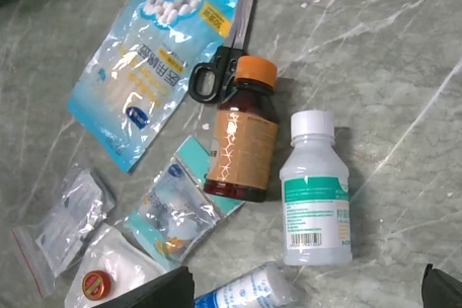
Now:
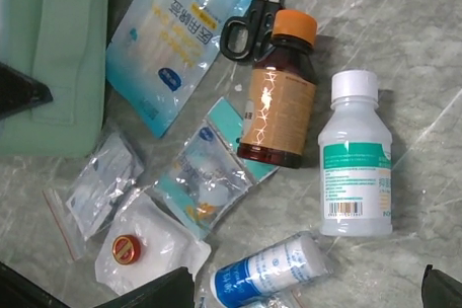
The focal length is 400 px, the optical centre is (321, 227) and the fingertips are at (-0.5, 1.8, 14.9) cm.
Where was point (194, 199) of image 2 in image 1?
[163, 233]
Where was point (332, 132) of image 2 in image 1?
[292, 167]
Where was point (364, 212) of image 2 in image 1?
[323, 242]
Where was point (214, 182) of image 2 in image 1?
[183, 217]
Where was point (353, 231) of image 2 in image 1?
[314, 260]
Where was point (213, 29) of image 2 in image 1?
[180, 72]
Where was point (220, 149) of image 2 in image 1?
[188, 185]
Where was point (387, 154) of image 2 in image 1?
[344, 187]
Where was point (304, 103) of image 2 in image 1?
[266, 140]
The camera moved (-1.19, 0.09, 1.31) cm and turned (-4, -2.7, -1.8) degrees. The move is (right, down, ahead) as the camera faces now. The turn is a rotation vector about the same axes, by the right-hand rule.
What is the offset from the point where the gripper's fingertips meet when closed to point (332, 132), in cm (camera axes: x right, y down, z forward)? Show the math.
In image 1: (292, 167)
Lens distortion: small
Without the rotation = (292, 167) rotated by (4, 2.7, 1.8) degrees = (313, 138)
Parallax in x = 313 - 332 = -19 px
Pixels from centre = 313 - 321 = -8 px
Depth = (focal length × move right - pixels from centre × move ahead) / parallax = (400 × (-1.19) - (-8) × 1.31) / (-19) = (-476 - (-10.48)) / (-19) = -465.52 / (-19) = 24.5 cm
Right of the camera = (x - centre x) × depth / focal length = (332 - 321) × 24.5 / 400 = 0.7 cm
Down from the camera = (y - centre y) × depth / focal length = (132 - 227) × 24.5 / 400 = -5.8 cm
From the fingertips = (right, down, depth) - fingertips = (0.7, -5.8, 24.5) - (-0.5, 1.8, 14.9) = (1.2, -7.6, 9.6) cm
Between the fingers? no
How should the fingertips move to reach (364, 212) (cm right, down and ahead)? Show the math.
In image 1: (323, 242)
Lens distortion: small
Without the rotation = (323, 242) rotated by (4, 2.7, 1.8) degrees = (342, 214)
Parallax in x = 342 - 364 = -22 px
Pixels from centre = 342 - 321 = 21 px
Depth = (focal length × move right - pixels from centre × move ahead) / parallax = (400 × (-1.19) - 21 × 1.31) / (-22) = (-476 - 27.51) / (-22) = -503.51 / (-22) = 22.9 cm
Right of the camera = (x - centre x) × depth / focal length = (364 - 321) × 22.9 / 400 = 2.5 cm
Down from the camera = (y - centre y) × depth / focal length = (212 - 227) × 22.9 / 400 = -0.9 cm
From the fingertips = (right, down, depth) - fingertips = (2.5, -0.9, 22.9) - (-0.5, 1.8, 14.9) = (3.0, -2.7, 8.0) cm
Between the fingers? no
